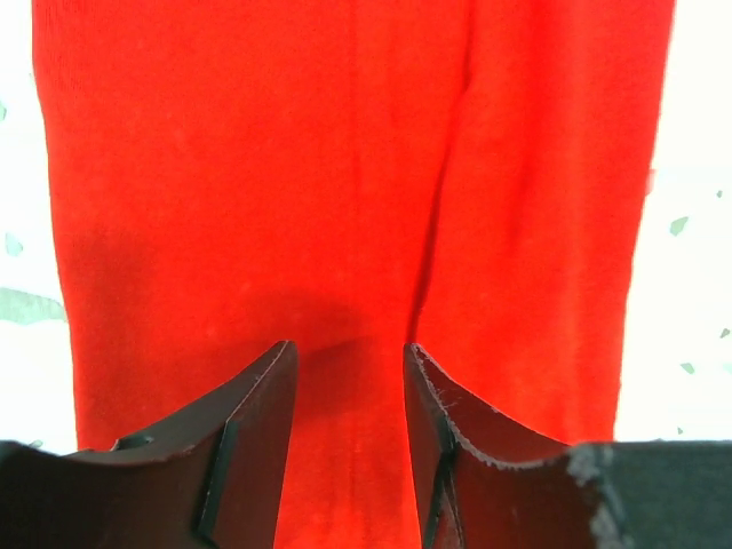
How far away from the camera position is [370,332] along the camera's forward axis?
0.588 feet

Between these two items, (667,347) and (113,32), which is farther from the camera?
(667,347)

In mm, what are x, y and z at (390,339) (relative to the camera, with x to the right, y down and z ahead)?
(7, 25, 183)

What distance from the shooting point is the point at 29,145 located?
13.6cm

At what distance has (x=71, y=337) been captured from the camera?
0.146 meters

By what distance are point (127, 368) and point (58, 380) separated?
0.071 feet

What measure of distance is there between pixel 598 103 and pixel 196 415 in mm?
196

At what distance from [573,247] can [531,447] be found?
0.154 metres

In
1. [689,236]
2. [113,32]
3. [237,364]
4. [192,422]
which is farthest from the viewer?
[689,236]

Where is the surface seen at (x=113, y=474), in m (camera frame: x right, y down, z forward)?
(-0.025, 0.019, 0.042)

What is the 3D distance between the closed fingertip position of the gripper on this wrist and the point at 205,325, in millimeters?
54

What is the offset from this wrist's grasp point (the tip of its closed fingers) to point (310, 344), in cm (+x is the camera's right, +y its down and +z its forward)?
(-1.6, 0.1, 2.5)

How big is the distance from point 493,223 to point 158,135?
5.11 inches

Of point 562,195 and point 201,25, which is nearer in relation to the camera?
point 201,25

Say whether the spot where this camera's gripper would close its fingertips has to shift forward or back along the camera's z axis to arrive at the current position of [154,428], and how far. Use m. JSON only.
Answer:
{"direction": "back", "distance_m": 0.070}

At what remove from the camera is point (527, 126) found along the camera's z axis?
0.182 metres

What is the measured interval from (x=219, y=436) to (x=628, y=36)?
218 millimetres

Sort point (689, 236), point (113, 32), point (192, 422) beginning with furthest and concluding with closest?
point (689, 236), point (113, 32), point (192, 422)

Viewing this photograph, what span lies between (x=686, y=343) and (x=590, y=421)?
0.248 ft

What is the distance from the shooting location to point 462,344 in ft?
0.634

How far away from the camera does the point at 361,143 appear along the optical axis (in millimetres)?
165

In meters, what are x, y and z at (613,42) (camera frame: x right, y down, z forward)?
(0.102, -0.099, 0.186)

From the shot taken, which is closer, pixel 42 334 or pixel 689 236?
pixel 42 334

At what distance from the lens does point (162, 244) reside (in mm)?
150

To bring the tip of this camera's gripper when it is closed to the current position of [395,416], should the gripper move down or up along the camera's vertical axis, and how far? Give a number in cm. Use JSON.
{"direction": "down", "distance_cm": 3.4}

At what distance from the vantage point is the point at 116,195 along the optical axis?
0.143 meters

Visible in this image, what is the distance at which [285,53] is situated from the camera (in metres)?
0.150
